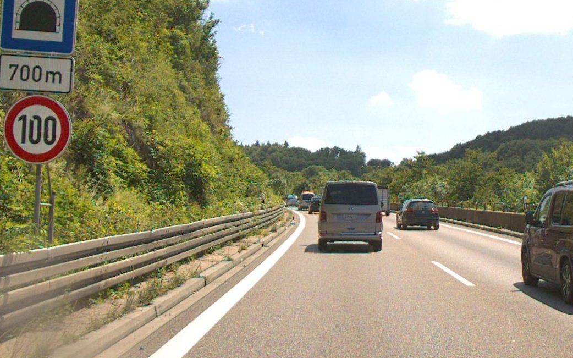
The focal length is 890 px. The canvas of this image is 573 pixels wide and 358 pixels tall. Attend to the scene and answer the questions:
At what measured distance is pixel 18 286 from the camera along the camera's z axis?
8.59 m

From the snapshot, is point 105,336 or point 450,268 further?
point 450,268

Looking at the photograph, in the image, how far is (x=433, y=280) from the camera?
53.6 ft

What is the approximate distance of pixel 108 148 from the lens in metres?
24.1

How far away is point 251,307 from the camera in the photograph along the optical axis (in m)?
12.4

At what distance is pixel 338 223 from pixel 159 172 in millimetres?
7926

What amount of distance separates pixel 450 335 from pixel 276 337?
196 cm

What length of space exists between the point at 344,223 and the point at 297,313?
12.9 metres

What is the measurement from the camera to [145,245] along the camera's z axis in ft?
45.9

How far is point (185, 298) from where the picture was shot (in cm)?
1326

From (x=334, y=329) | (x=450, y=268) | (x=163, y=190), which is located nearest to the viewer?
(x=334, y=329)

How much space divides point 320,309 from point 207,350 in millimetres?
3494

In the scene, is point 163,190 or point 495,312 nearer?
point 495,312

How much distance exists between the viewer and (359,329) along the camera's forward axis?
410 inches

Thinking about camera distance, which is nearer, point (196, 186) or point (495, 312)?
point (495, 312)

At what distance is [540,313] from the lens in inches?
467

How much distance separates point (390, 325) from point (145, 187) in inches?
653

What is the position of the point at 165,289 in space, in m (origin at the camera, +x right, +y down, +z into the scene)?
(-1.71, 1.50, 12.85)

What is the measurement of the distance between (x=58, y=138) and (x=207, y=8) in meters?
63.0

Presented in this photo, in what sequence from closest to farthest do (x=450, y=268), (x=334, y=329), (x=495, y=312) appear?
(x=334, y=329) → (x=495, y=312) → (x=450, y=268)

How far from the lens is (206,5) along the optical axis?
72.1m

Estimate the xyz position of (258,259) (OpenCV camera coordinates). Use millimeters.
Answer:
(-668, 1836, 21305)

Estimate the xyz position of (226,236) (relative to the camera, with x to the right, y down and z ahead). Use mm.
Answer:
(-1597, 1459, 23993)
